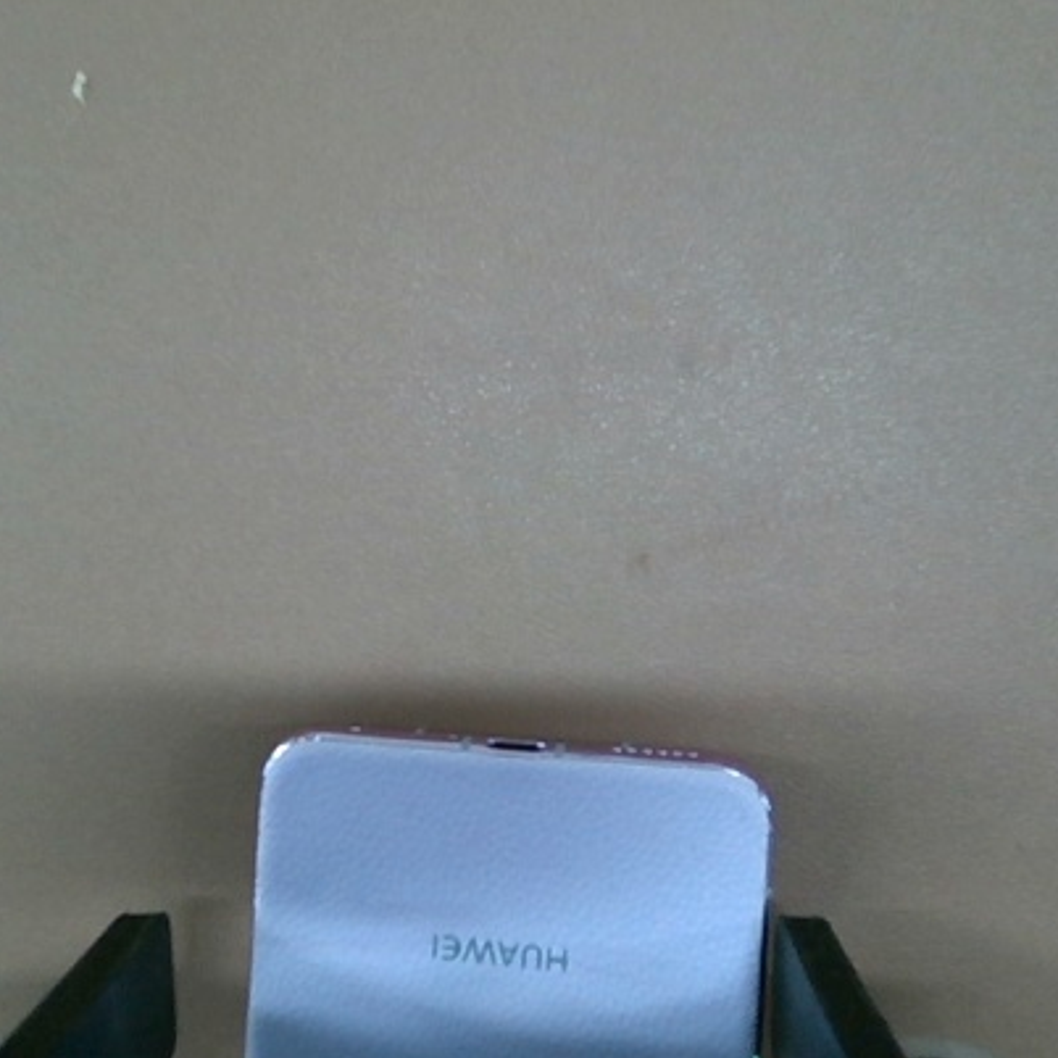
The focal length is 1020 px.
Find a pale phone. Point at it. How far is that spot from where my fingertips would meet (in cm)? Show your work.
Where the fingertips would meet: at (473, 939), depth ≈ 16.4 cm
Pale phone: at (509, 969), depth ≈ 14.5 cm
Ahead = object depth - fingertip depth = 14.5 - 16.4 = -1.9 cm
Right of the fingertips ≈ 0.6 cm
Down from the fingertips ≈ -0.3 cm
Straight-line distance = sqrt(ahead^2 + right^2 + down^2) = sqrt((-1.9)^2 + 0.6^2 + (-0.3)^2) = 2.0 cm
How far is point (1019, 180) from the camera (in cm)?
16.0
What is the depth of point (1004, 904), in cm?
15.7
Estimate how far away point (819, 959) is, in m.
0.134
